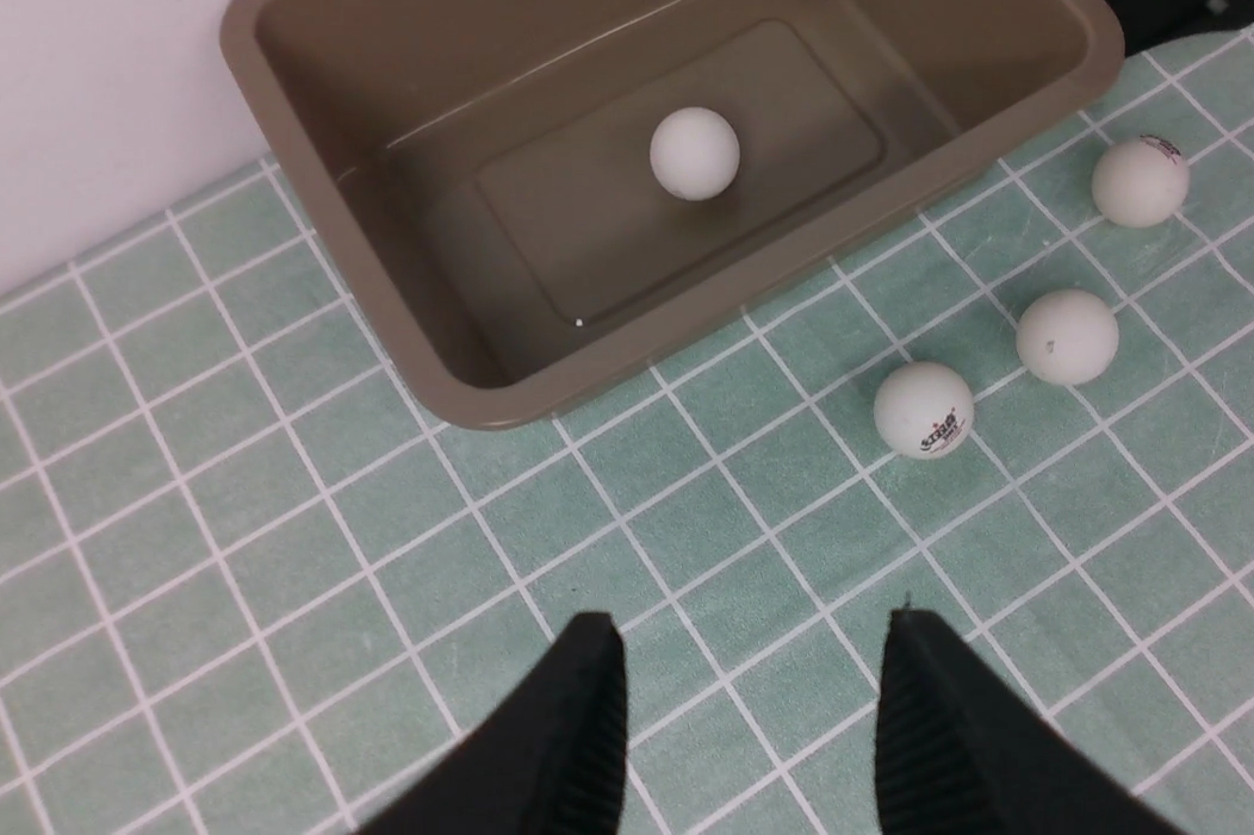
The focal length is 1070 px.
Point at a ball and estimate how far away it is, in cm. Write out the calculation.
Location: (923, 402)
Edges: (874, 410), (973, 410)
Size in the image = 973 - 874 = 99 px
Physical size ≈ 3.9 cm
Depth = focal length * physical size / size in the image = 1070 * 3.9 / 99 = 42.2 cm
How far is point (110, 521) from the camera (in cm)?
45.1
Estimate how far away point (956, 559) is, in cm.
43.6
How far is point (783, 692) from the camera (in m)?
0.42
